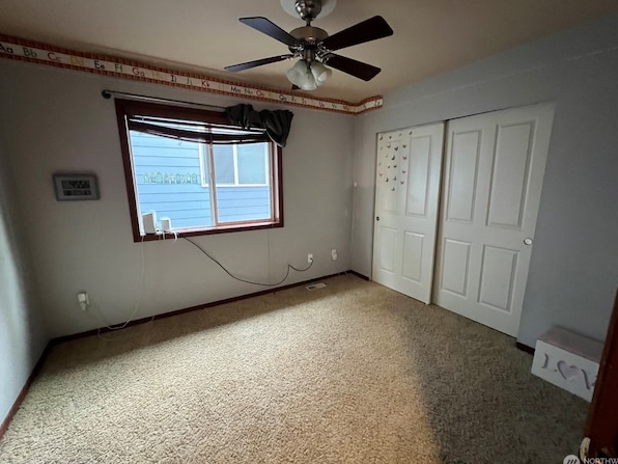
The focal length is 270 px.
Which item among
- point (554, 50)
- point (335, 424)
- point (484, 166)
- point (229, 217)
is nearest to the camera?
point (335, 424)

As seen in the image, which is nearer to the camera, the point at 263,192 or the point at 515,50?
the point at 515,50

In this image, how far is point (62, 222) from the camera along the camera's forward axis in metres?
2.23

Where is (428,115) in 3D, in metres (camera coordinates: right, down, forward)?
(1.20, -1.16, 2.70)

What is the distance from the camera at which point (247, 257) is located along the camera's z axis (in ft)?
10.2

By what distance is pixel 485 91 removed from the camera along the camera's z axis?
7.39ft

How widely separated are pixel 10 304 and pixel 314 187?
9.13 ft

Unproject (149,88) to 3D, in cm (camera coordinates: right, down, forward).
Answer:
(-139, -125, 241)

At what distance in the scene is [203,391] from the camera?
1.79m

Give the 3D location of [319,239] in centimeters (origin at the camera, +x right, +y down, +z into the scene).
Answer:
(15, 10, 361)

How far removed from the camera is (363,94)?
3.17 metres

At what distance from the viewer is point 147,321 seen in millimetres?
2669

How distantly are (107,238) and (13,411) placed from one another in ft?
4.15

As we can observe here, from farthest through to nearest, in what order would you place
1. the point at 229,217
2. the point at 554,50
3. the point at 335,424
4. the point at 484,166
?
the point at 229,217 > the point at 484,166 > the point at 554,50 > the point at 335,424

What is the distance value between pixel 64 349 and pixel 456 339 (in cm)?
326

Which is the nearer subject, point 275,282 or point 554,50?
point 554,50

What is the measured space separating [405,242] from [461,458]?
209cm

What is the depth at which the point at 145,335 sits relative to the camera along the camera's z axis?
2438 millimetres

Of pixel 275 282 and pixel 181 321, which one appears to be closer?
pixel 181 321

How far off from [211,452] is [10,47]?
2901 millimetres

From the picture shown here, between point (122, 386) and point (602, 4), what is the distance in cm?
376

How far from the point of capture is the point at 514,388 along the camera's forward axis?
1761mm

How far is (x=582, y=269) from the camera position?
1.84 m
